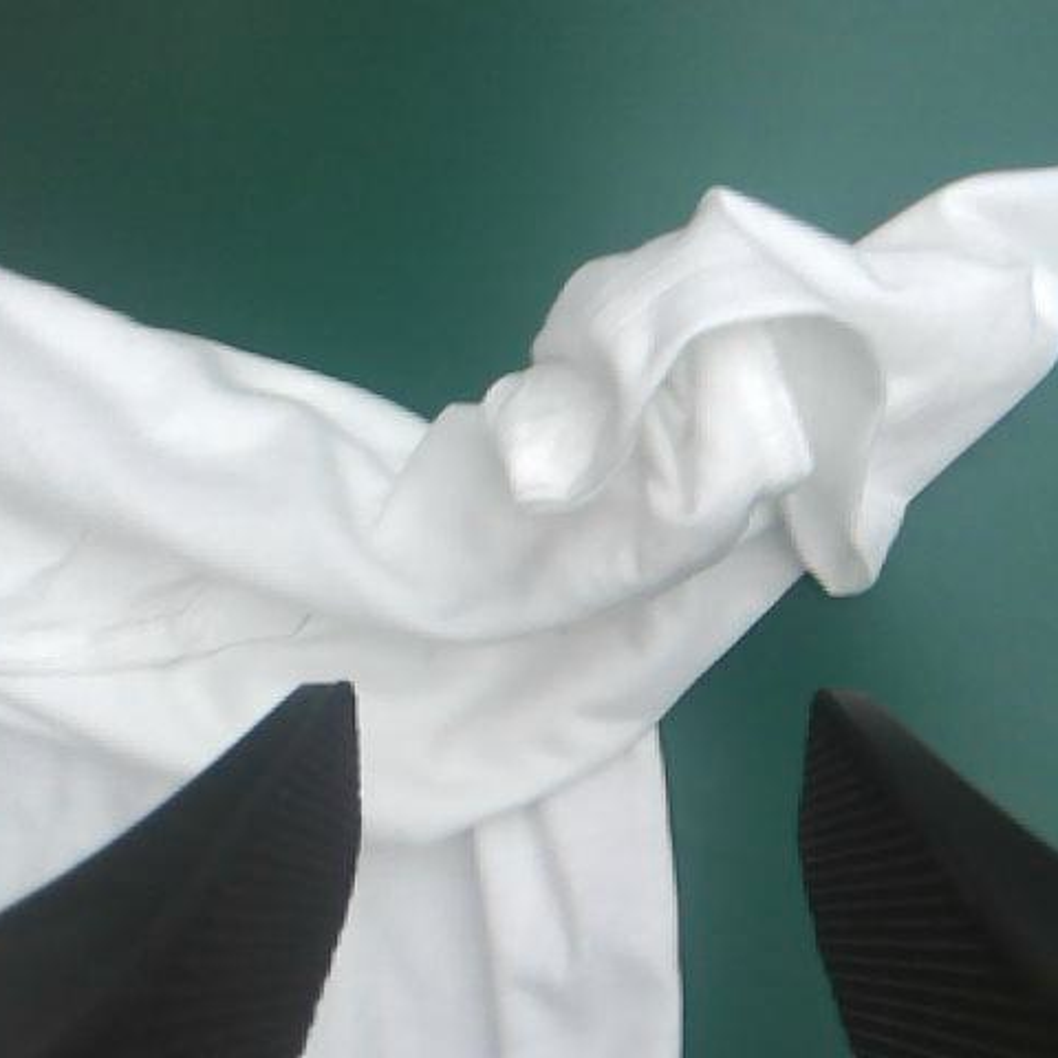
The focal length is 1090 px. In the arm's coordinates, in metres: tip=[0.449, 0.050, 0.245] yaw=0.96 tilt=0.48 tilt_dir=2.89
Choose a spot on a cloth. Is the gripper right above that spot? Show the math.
Cloth: at (137, 530)
Spot straight below the gripper: (681, 656)
Gap right in the picture ≈ -0.138 m
Gap up in the picture ≈ 0.030 m
Picture right, in the arm's axes = (cos(yaw), sin(yaw)) = (cos(0.96), sin(0.96)) = (0.574, 0.819)
Picture up, in the arm's axes = (-sin(yaw), cos(yaw)) = (-0.819, 0.574)
Move = gap right · picture right + gap up · picture up = -0.138 · (0.574, 0.819) + 0.030 · (-0.819, 0.574) = (-0.104, -0.096) m
Goal = tip + move = (0.449, 0.050) + (-0.104, -0.096) = (0.345, -0.046) m
Distance to move = √((-0.104)² + (-0.096)²) = 0.142 m
Lined up (within 0.02 m)? 0.142 ≥ 0.02, so no
